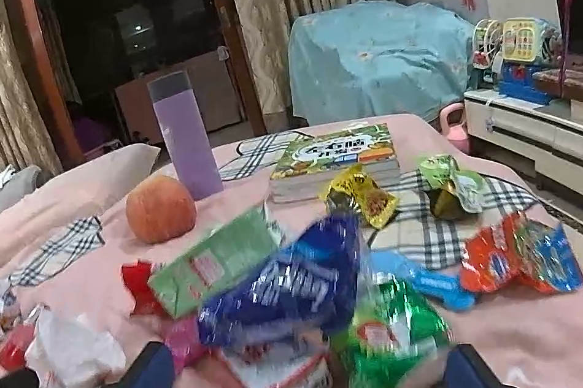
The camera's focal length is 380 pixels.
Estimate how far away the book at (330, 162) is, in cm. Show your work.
Physical span ≈ 15.9 cm
Edges: (271, 175), (394, 150)
Span in pixels = √((394 - 271)² + (175 - 150)²) = 126 px
Depth = focal length · physical span / span in pixels = 380 · 15.9 / 126 = 48.0 cm
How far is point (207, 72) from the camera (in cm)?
345.0
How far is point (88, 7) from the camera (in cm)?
272.4
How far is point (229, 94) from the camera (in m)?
3.60
